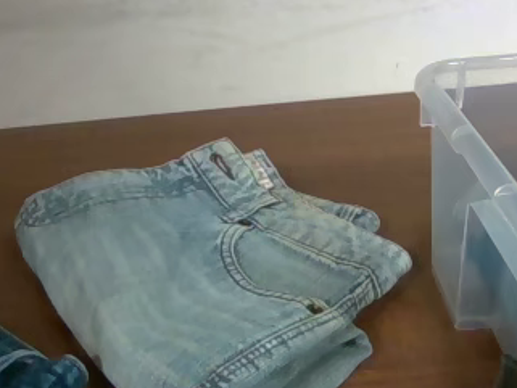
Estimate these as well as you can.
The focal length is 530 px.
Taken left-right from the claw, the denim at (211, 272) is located two centimetres left.
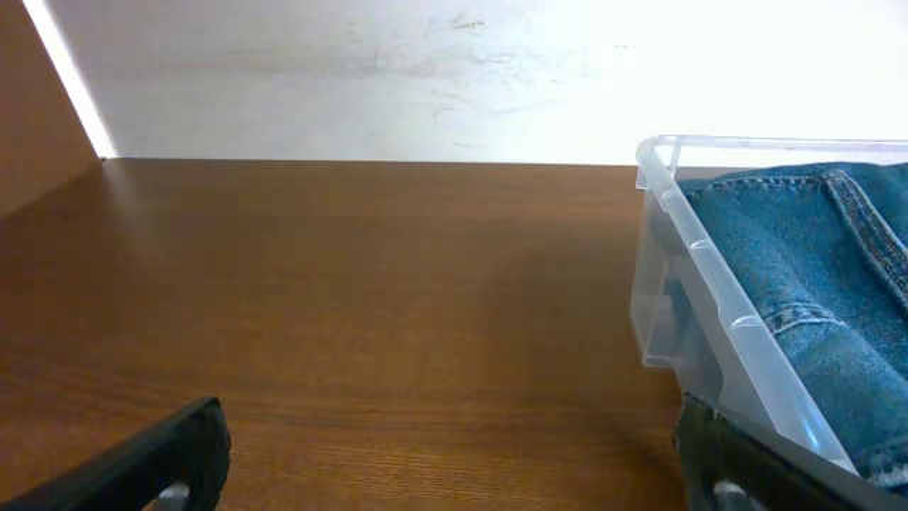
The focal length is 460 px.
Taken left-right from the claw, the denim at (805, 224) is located twenty-one centimetres right.
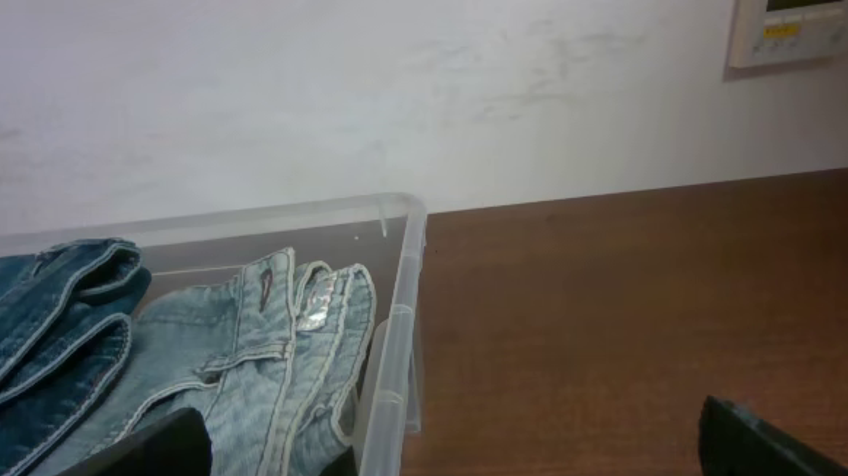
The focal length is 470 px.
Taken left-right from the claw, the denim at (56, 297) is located twenty centimetres left.
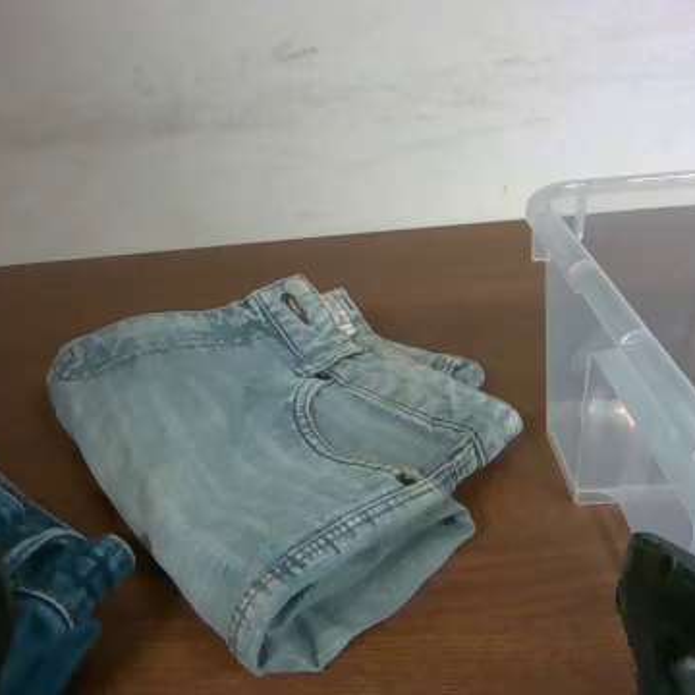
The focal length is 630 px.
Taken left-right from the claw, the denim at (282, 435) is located two centimetres left.
